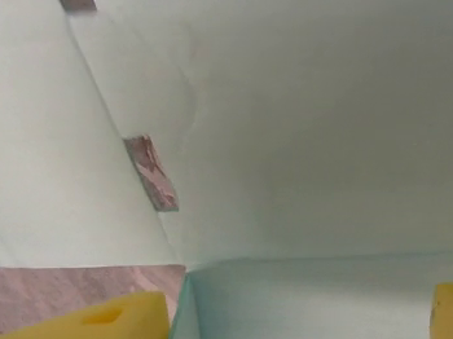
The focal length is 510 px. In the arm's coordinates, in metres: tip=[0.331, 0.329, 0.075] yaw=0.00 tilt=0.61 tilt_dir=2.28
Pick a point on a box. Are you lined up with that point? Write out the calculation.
Box: pixel (395, 42)
Going straight down, the gripper lands at: (329, 285)
Offset right in the image ~ 0.021 m
Offset up in the image ~ 0.047 m
Image right, in the arm's axes = (cos(yaw), sin(yaw)) = (cos(0.00), sin(0.00)) = (1.000, 0.000)
Image up, in the arm's axes = (-sin(yaw), cos(yaw)) = (0.000, 1.000)
Move = offset right * image right + offset up * image up = 0.021 * (1.000, 0.000) + 0.047 * (0.000, 1.000) = (0.021, 0.047) m
Target = tip + move = (0.331, 0.329) + (0.021, 0.047) = (0.352, 0.376) m
Distance to move = sqrt(0.021**2 + 0.047**2) = 0.051 m
Lined up (within 0.02 m)? 0.051 >= 0.02, so no
